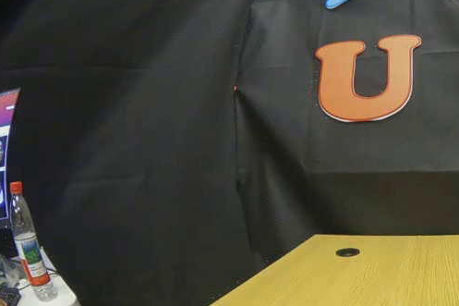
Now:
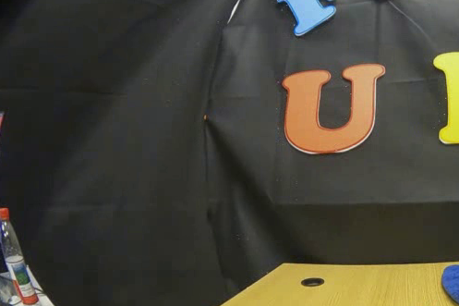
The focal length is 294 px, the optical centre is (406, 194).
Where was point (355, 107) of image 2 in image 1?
[391, 76]
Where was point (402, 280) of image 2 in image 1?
[440, 250]
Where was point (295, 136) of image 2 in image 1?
[329, 104]
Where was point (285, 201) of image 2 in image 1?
[319, 170]
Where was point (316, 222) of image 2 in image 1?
[351, 192]
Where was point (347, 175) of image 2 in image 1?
[384, 143]
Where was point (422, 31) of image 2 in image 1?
[458, 5]
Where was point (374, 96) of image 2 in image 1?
[411, 66]
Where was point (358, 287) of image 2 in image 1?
[396, 257]
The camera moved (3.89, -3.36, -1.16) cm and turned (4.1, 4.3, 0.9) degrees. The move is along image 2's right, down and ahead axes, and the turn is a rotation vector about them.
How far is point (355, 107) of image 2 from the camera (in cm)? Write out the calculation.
Same point in image 1: (391, 76)
Lens distortion: too large to triangulate
Depth ≈ 74.1 cm
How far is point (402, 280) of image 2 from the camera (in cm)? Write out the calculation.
Same point in image 1: (440, 250)
Lens distortion: too large to triangulate
Depth ≈ 60.9 cm
